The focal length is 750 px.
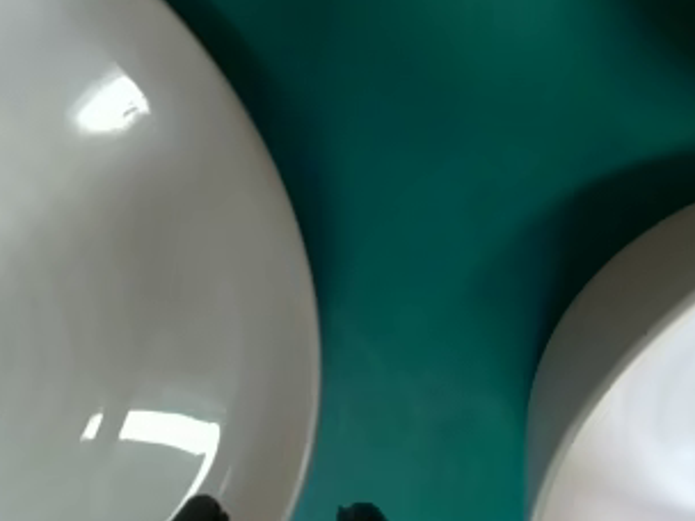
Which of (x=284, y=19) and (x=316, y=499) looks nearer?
(x=284, y=19)

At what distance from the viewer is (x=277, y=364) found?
0.145 meters

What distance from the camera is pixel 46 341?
14.8 cm

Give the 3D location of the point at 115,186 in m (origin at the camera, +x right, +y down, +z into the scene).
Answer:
(-0.044, -0.014, 0.138)

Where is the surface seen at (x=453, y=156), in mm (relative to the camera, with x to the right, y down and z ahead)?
(20, -20, 143)

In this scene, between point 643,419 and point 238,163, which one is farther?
point 643,419

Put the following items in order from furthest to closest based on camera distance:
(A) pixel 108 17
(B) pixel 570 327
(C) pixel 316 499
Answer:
(C) pixel 316 499 → (B) pixel 570 327 → (A) pixel 108 17

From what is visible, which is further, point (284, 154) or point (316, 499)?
point (316, 499)

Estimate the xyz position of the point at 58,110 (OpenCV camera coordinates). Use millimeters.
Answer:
(-53, -27, 132)

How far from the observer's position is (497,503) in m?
0.168

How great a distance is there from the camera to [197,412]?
151mm

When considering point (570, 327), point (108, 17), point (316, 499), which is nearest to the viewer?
point (108, 17)

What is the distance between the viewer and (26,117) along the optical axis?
13.3 centimetres

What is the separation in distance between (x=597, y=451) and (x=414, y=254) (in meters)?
0.059

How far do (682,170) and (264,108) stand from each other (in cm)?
7.8

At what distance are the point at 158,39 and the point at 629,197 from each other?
0.091m

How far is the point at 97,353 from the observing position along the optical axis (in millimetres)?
149

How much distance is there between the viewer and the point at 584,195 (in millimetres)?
145

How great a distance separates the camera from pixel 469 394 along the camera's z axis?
0.159 m

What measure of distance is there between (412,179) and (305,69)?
2.9cm

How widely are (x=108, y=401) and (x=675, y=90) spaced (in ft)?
0.410

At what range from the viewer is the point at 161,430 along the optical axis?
0.153m

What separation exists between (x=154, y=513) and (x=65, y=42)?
0.321 ft
